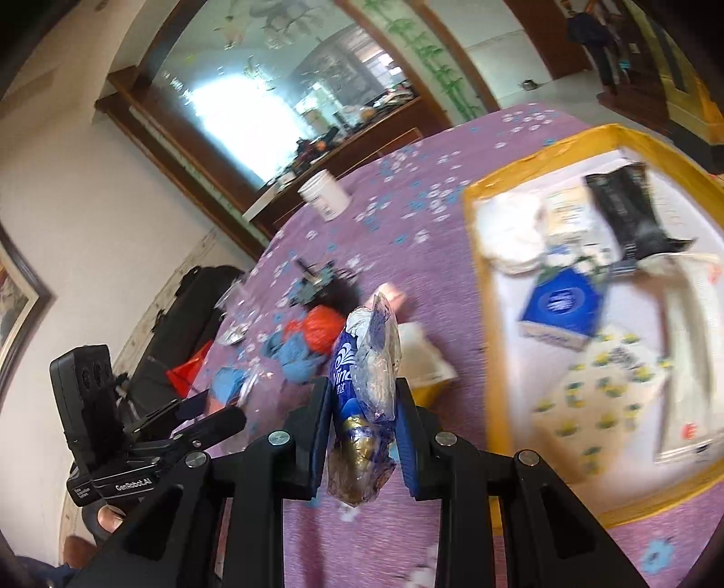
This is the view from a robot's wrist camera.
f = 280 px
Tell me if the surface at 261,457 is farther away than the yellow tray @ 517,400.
No

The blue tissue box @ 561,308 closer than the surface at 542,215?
Yes

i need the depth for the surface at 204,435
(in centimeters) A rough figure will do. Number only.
14

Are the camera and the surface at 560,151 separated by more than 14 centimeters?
Yes

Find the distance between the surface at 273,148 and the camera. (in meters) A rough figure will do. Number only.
1.46

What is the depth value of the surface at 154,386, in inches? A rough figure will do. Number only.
42

